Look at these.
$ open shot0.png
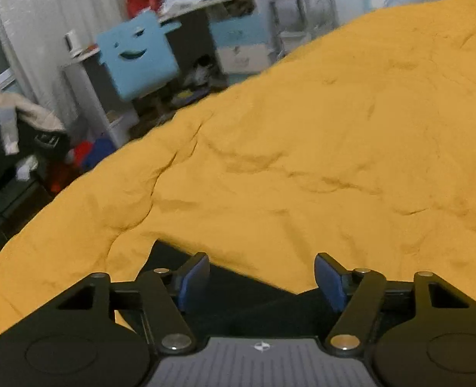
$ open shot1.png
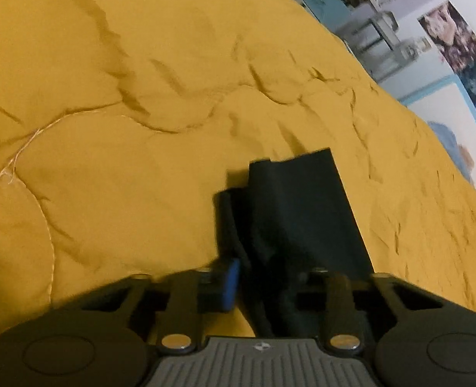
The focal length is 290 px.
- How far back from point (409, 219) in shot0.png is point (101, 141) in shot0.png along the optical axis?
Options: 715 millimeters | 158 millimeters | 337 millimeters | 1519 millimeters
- 1519 millimeters
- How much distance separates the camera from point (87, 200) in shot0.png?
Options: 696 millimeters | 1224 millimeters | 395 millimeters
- 395 millimeters
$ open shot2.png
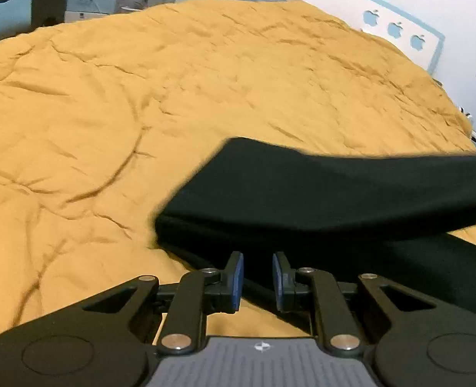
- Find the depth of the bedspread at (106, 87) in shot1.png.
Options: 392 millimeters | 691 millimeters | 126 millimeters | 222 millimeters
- 126 millimeters
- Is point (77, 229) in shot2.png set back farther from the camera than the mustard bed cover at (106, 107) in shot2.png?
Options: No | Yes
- No
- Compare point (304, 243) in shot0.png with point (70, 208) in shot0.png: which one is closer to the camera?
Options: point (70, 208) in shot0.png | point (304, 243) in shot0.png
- point (304, 243) in shot0.png
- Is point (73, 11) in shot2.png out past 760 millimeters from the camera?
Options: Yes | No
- Yes
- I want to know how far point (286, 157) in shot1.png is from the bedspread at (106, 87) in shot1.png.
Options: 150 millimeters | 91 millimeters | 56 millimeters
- 150 millimeters
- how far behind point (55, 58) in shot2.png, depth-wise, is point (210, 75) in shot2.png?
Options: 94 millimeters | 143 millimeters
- 143 millimeters
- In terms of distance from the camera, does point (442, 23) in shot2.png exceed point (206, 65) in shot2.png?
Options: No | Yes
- Yes
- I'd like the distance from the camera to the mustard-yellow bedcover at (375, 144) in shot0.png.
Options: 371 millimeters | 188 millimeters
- 371 millimeters
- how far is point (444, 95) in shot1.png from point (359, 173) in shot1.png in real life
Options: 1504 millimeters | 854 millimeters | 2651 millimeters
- 1504 millimeters
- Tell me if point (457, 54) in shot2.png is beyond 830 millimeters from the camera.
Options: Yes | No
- Yes
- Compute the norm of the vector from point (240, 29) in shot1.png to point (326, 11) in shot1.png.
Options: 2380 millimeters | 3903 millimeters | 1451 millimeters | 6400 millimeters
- 1451 millimeters
